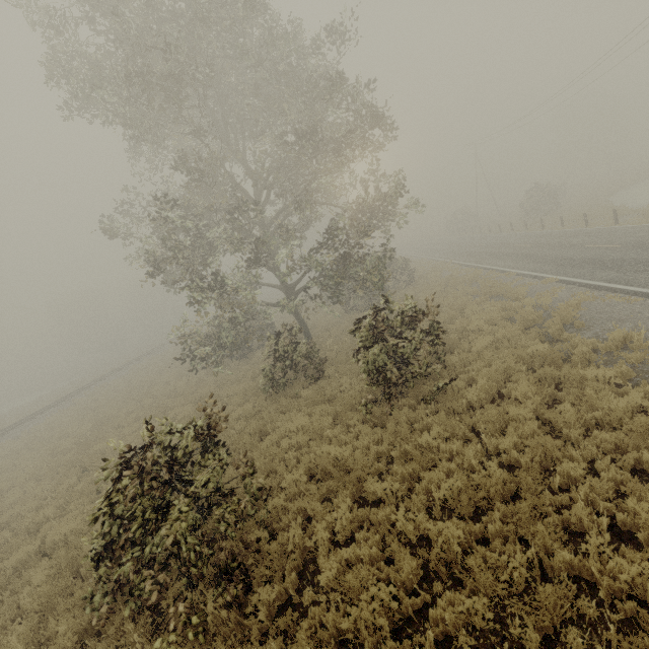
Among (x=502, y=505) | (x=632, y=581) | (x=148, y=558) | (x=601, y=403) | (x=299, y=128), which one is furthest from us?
(x=299, y=128)

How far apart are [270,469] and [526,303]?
11002mm

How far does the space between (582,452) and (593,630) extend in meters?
2.81

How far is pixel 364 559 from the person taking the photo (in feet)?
17.3

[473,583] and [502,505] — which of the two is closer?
[473,583]

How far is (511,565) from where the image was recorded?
423 cm

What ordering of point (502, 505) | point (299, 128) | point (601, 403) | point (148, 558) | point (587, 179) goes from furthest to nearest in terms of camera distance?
point (587, 179), point (299, 128), point (601, 403), point (148, 558), point (502, 505)

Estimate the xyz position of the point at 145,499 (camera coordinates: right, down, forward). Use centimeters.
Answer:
(-278, 271, 504)

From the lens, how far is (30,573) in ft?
26.0

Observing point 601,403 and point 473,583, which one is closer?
point 473,583

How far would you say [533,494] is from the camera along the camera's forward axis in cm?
544

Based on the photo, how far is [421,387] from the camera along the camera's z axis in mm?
9508

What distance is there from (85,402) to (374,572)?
3084cm

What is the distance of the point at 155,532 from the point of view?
511cm

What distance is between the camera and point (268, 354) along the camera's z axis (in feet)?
44.4

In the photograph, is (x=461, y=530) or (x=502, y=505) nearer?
(x=461, y=530)

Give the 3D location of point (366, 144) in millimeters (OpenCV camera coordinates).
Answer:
(1893, -8095, 14594)

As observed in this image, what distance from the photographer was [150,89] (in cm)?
1183

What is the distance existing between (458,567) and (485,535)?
1139mm

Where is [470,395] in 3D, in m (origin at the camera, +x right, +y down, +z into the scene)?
(3.69, 1.81, 8.23)

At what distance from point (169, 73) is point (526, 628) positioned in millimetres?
16381

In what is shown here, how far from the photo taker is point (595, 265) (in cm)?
1425
